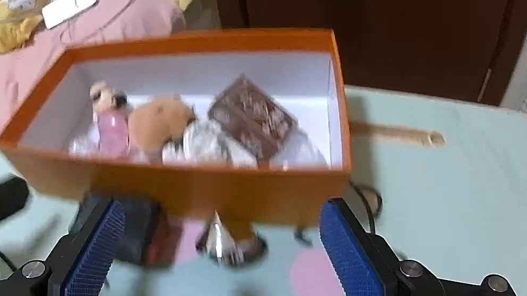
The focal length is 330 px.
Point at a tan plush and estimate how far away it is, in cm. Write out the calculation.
Pixel: (157, 122)
Edges: (130, 143), (186, 104)
Size in pixels = √((186 - 130)² + (143 - 104)²) = 68 px
Real size ≈ 5.1 cm
Distance from the camera = focal length × real size / size in pixels = 330 × 5.1 / 68 = 24.7 cm
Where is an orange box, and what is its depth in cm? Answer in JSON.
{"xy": [293, 64], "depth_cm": 24.8}
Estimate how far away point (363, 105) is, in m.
0.260
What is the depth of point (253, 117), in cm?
21.5
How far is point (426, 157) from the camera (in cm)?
21.0
